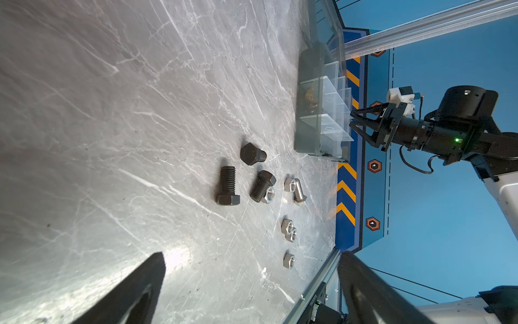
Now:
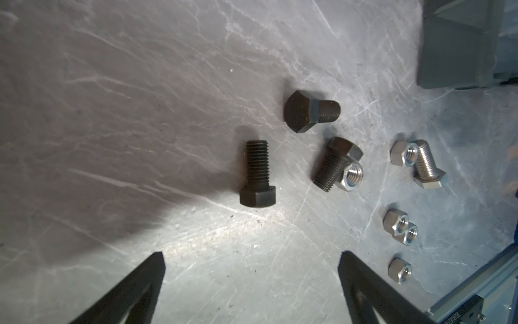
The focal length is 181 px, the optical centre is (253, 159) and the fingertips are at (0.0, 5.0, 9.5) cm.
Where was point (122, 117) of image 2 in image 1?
[160, 140]
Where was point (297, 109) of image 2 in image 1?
[249, 152]
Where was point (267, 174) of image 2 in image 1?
[234, 187]
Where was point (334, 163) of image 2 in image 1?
[263, 185]
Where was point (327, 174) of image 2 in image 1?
[259, 191]
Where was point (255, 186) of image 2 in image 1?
[229, 193]
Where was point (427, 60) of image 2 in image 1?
[297, 138]
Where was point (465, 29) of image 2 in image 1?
[310, 129]
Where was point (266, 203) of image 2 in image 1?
[235, 203]
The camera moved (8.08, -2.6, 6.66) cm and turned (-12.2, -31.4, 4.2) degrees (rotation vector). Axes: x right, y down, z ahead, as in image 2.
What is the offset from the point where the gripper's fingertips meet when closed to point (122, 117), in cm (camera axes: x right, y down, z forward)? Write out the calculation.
Same point in image 1: (160, 140)
Lens distortion: small
Without the rotation = (160, 140) rotated by (12.2, 31.4, -4.2) degrees = (263, 106)
Shift in x = 263 - 122 = 141 px
Pixels from centre = 263 - 253 = 10 px
Depth = (focal length × move right - pixels from centre × move ahead) / shift = (181 × 8.08 - 10 × 6.66) / 141 = (1462.48 - 66.6) / 141 = 1395.88 / 141 = 9.9 cm
Right of the camera ≈ -7.1 cm
Down from the camera ≈ -2.1 cm
From the fingertips = (right, down, depth) - fingertips = (-7.1, -2.1, 9.9) - (0.0, 5.0, 9.5) = (-7.1, -7.1, 0.4) cm
Is that point where the fingertips would close? no
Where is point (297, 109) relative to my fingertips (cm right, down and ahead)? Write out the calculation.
Same point in image 1: (249, 152)
Lens distortion: small
Without the rotation = (249, 152) rotated by (12.2, 31.4, -4.2) degrees = (358, 103)
Shift in x = 358 - 297 = 61 px
Pixels from centre = 358 - 253 = 105 px
Depth = (focal length × move right - pixels from centre × move ahead) / shift = (181 × 8.08 - 105 × 6.66) / 61 = (1462.48 - 699.3) / 61 = 763.18 / 61 = 12.5 cm
Right of the camera ≈ 3.0 cm
Down from the camera ≈ -3.2 cm
From the fingertips = (right, down, depth) - fingertips = (3.0, -3.2, 12.5) - (0.0, 5.0, 9.5) = (3.0, -8.2, 3.0) cm
Is that point where the fingertips would close? no
